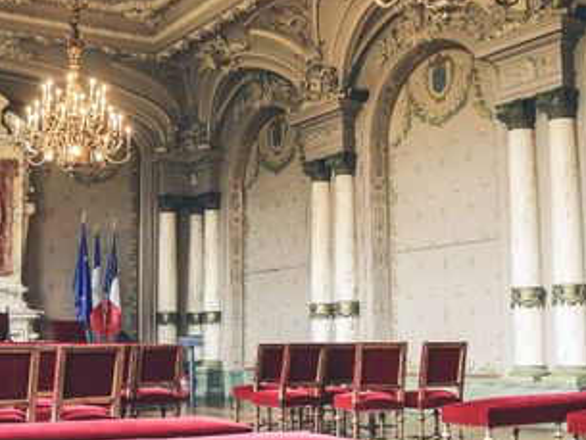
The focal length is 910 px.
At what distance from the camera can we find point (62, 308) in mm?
12725

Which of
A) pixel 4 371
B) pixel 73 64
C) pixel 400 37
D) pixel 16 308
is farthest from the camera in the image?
pixel 16 308

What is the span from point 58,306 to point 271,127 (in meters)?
3.91

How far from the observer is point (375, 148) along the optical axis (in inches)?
416

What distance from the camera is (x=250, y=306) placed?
1288 cm

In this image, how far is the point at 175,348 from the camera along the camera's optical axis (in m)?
6.77

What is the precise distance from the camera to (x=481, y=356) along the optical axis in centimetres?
912

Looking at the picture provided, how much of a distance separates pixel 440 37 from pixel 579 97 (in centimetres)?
177

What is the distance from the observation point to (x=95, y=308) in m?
11.5

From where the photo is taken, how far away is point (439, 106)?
9.87 meters

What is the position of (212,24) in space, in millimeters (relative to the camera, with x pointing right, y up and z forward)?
(-1004, 2433, 11314)

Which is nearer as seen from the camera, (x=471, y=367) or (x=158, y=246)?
(x=471, y=367)

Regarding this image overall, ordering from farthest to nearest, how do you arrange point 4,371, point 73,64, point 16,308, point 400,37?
1. point 16,308
2. point 400,37
3. point 73,64
4. point 4,371

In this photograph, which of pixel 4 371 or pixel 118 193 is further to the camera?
pixel 118 193

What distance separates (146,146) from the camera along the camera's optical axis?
544 inches

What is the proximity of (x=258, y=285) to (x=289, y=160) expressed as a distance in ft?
6.04

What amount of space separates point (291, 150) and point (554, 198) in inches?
192

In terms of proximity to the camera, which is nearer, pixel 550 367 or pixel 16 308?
pixel 550 367

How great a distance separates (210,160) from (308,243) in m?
2.33

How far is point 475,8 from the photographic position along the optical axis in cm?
892

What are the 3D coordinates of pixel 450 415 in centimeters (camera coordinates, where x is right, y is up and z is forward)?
(94, -117, 539)

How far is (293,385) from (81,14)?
6838mm

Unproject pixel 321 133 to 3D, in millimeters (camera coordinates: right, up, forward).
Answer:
(347, 1041, 10962)
